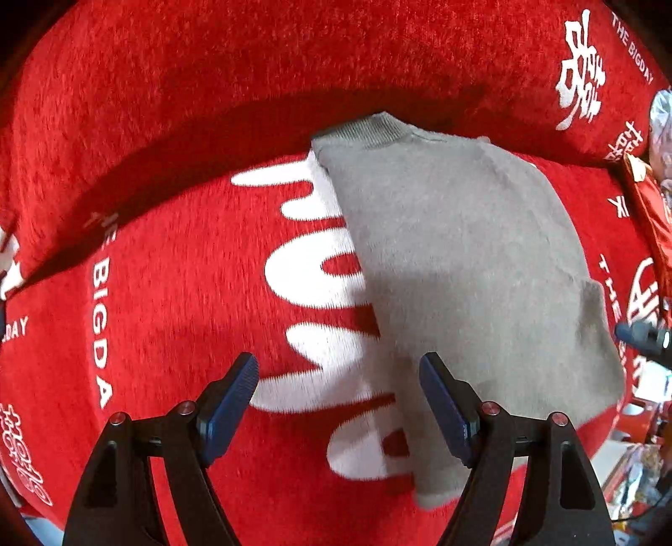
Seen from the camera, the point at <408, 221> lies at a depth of 17 cm.
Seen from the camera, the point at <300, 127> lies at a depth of 18 cm.
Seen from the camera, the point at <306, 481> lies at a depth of 14 cm.
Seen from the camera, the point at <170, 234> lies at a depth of 19 cm.
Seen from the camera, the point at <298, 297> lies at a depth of 18 cm.
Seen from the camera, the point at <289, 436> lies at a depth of 15 cm.
